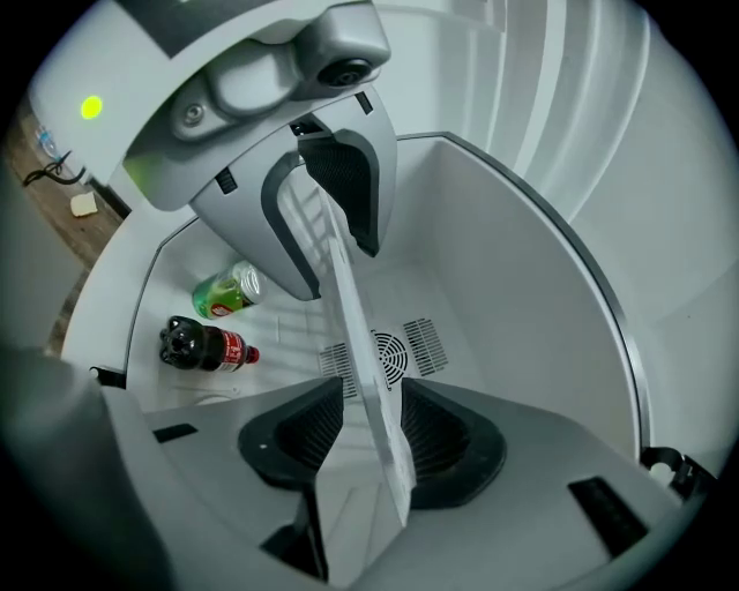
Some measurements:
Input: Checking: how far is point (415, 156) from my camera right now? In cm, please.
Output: 16.4 cm.
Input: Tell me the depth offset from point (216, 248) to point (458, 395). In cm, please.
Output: -12.4 cm.
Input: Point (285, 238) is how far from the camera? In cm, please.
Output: 8.0 cm.
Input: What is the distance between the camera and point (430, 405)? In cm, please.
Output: 6.6 cm.
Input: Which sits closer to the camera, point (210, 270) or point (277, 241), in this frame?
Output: Point (277, 241).
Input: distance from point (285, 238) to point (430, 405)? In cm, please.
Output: 10.4 cm.
